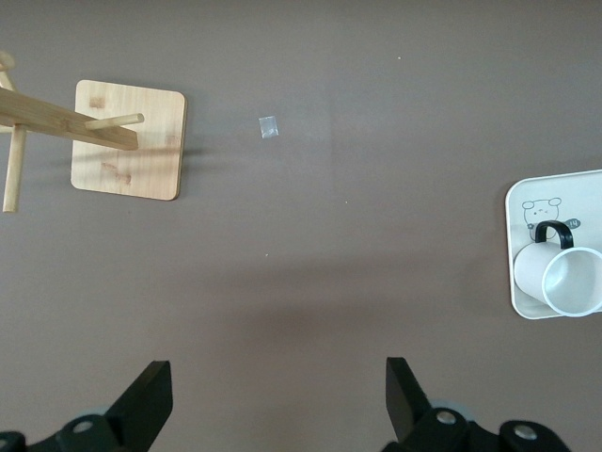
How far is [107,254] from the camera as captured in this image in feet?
1.871

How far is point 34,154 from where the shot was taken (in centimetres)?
55.5

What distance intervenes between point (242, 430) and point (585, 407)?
0.561 metres

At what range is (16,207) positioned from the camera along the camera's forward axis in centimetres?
31.2

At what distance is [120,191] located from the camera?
0.549m

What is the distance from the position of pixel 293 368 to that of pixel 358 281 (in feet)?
0.583

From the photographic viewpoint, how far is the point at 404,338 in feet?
1.896

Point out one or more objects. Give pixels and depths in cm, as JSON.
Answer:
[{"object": "rack", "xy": [127, 140], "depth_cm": 51.9}, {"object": "cup", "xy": [564, 279], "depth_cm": 56.4}]

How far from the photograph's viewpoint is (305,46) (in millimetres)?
533

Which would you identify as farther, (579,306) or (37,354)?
(37,354)

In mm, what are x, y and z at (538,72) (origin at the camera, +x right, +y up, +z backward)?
(346, 231, -533)

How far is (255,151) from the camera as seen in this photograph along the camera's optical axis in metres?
0.550

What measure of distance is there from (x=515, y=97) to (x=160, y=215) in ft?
1.854

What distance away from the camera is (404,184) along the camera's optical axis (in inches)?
21.75

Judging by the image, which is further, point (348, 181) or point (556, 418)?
point (556, 418)

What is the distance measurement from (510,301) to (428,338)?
0.141 m

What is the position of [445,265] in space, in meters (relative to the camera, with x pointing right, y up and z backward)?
(0.220, -0.054, -0.565)

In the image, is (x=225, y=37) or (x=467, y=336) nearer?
(x=225, y=37)
